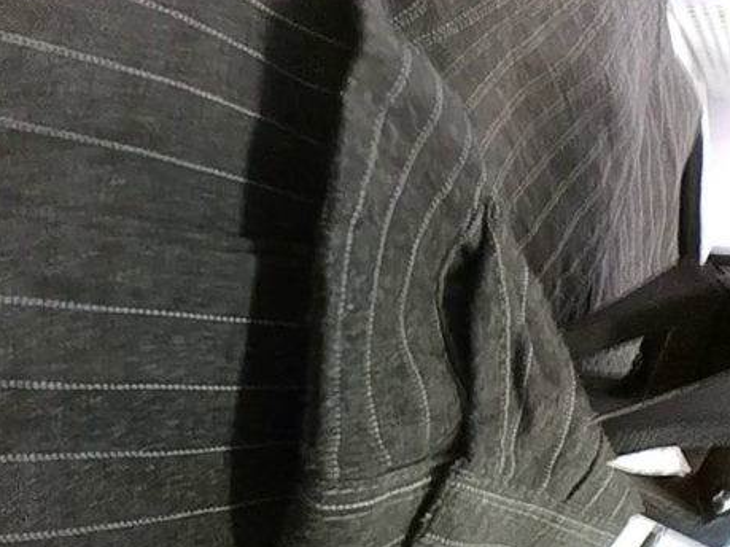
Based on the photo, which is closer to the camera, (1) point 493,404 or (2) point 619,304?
(1) point 493,404

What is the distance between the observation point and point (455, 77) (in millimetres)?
127

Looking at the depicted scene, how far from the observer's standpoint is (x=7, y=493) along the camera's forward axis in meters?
0.059

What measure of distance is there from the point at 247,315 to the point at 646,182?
0.754ft

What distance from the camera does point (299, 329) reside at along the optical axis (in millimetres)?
93

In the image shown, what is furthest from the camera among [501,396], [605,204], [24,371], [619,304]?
[605,204]

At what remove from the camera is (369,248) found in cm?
9.0

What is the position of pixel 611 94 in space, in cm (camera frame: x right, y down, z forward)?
(10.0, -7.4, 19.6)

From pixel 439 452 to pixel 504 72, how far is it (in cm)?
10.6

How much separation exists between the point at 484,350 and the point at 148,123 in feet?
0.243

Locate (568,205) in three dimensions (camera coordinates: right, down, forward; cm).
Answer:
(7.0, -2.4, 17.5)

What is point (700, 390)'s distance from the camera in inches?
4.75

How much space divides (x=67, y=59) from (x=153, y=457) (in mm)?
61

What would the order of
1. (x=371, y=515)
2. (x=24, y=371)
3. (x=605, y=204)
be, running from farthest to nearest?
(x=605, y=204) → (x=371, y=515) → (x=24, y=371)

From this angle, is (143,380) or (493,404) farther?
(493,404)

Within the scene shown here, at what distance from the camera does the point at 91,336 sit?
6.8 centimetres

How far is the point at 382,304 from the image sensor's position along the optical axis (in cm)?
9.1

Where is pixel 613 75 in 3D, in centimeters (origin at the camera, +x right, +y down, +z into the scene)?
(10.2, -8.3, 19.7)

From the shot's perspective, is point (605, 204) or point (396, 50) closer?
point (396, 50)

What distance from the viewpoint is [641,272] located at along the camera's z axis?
0.809 feet

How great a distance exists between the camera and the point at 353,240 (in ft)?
0.288

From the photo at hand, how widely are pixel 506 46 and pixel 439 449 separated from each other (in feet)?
0.371

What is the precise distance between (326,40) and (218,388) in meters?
0.067
